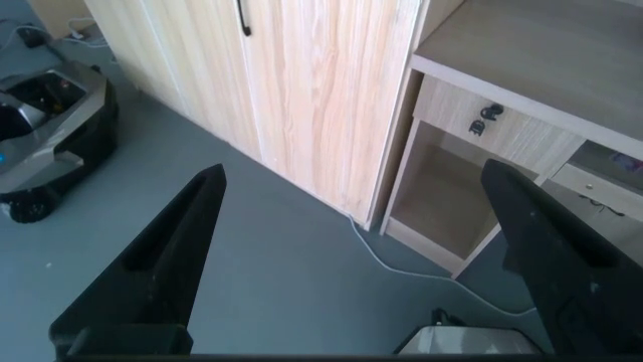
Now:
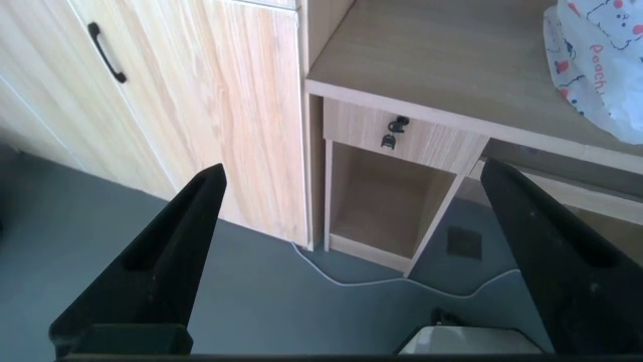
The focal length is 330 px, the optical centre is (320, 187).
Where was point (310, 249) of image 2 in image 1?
[366, 229]
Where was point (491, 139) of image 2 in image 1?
[587, 141]
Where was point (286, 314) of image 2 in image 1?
[332, 280]
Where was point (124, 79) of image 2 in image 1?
[249, 33]
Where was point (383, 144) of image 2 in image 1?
[471, 129]
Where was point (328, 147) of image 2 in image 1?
[413, 125]
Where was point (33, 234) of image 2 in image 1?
[136, 160]
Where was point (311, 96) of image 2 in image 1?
[413, 71]
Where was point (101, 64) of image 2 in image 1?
[234, 17]
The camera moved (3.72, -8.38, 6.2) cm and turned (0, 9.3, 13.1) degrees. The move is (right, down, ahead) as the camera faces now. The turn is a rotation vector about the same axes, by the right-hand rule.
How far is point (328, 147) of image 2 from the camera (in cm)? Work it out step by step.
In image 1: (413, 125)
Lens distortion: small
Corrected for the turn = (413, 125) rotated by (0, -9.3, -13.1) degrees = (342, 114)
Shift in y = 114 - 147 = -33 px
Pixels from centre = 114 - 187 = -73 px
Depth = (focal length × move down - pixels from centre × move ahead) / shift = (330 × (-8.38) - (-73) × 6.2) / (-33) = (-2765.4 - (-452.6)) / (-33) = -2312.8 / (-33) = 70.1 cm
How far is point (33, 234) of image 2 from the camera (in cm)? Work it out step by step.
In image 1: (136, 160)
Lens distortion: small
Corrected for the turn = (136, 160) rotated by (0, -9.3, -13.1) degrees = (57, 211)
Shift in x = 57 - 33 = 24 px
Pixels from centre = 57 - 320 = -263 px
Depth = (focal length × move right - pixels from centre × move ahead) / shift = (330 × 3.72 - (-263) × 6.2) / 24 = (1227.6 - (-1630.6)) / 24 = 2858.2 / 24 = 119.1 cm
